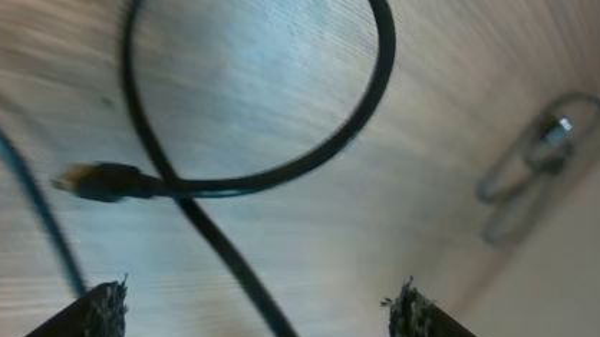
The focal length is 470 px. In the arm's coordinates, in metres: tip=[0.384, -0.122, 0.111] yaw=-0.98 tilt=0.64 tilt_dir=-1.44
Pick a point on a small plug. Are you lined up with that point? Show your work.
Small plug: pixel (99, 181)
Spot straight below the gripper: (75, 46)
Offset right in the picture ≈ -0.010 m, after correcting for the viewing angle (in raw pixels, the point is right of the landing spot)
Offset up in the picture ≈ -0.033 m
Picture right, in the arm's axes = (cos(yaw), sin(yaw)) = (cos(-0.98), sin(-0.98)) = (0.557, -0.830)
Picture up, in the arm's axes = (-sin(yaw), cos(yaw)) = (0.830, 0.557)
Move = offset right · picture right + offset up · picture up = -0.010 · (0.557, -0.830) + (-0.033) · (0.830, 0.557) = (-0.033, -0.010) m
Target = tip + move = (0.384, -0.122) + (-0.033, -0.010) = (0.351, -0.132) m
Length of the move = √((-0.033)² + (-0.010)²) = 0.034 m
Lined up (within 0.02 m)? 0.034 ≥ 0.02, so no
